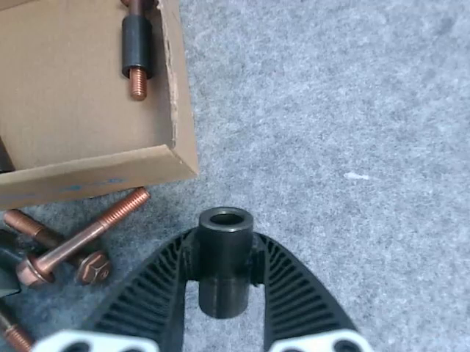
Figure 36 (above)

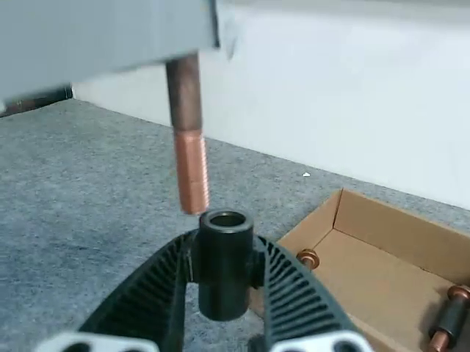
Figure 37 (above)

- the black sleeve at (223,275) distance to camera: 0.111 m.
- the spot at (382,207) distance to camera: 0.320 m.
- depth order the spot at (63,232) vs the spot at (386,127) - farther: The spot at (386,127).
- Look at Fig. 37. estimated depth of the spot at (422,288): 0.293 m.
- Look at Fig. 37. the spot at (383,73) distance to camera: 0.409 m.
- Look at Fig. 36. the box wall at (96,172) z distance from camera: 0.151 m.
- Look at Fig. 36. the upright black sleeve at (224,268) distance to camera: 0.112 m.
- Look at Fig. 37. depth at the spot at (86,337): 0.071 m.
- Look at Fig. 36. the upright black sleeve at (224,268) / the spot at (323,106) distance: 0.119 m.
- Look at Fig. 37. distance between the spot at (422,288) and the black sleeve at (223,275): 0.254 m.
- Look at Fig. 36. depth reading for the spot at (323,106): 0.192 m.
